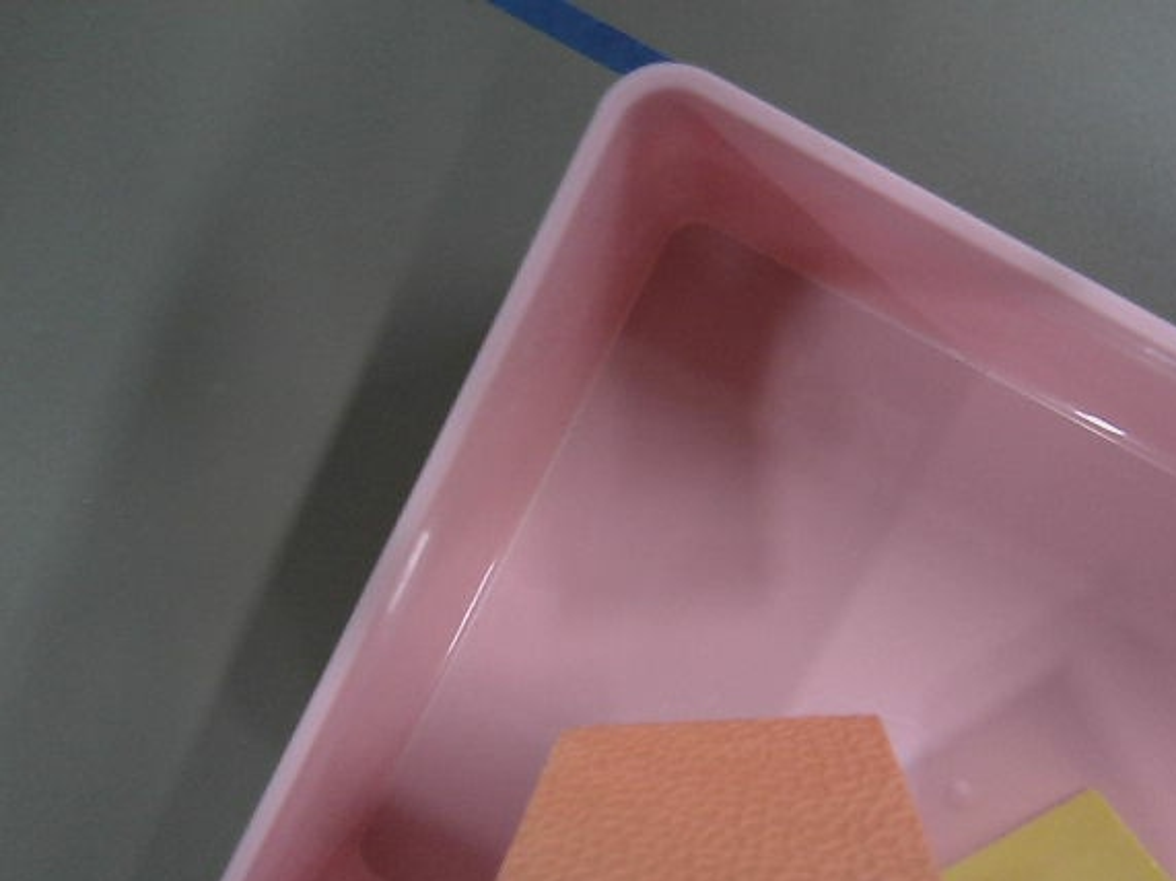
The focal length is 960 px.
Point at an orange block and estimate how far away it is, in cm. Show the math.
Position in the image: (725, 853)
Endpoints: (509, 852), (927, 852)
Size in pixels = 927 − 509 = 418 px
Physical size ≈ 4.7 cm
Depth = focal length × physical size / size in pixels = 960 × 4.7 / 418 = 10.8 cm
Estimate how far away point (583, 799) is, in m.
0.118
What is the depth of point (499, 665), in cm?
29.8
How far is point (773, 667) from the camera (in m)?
0.292
